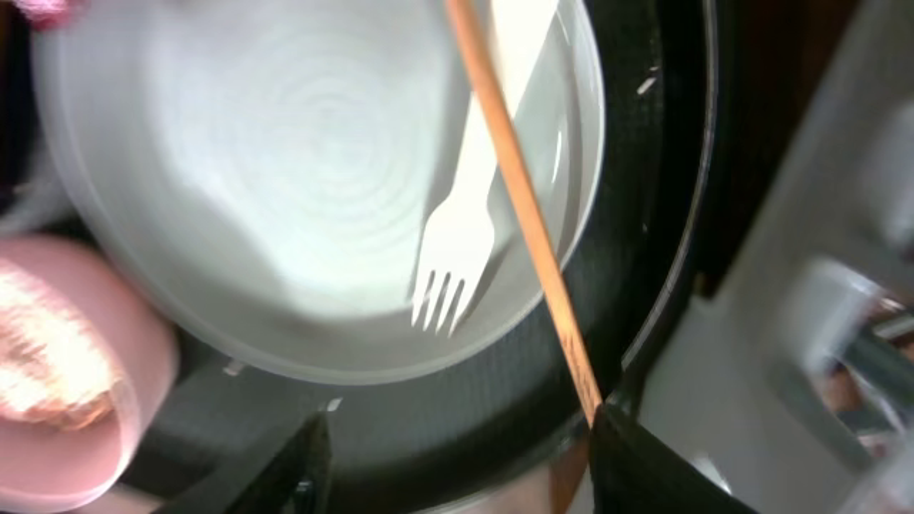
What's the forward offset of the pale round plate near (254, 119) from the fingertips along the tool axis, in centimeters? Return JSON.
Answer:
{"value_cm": 11.2}
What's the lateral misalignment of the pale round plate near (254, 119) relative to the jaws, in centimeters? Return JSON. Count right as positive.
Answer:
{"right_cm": -7.7}
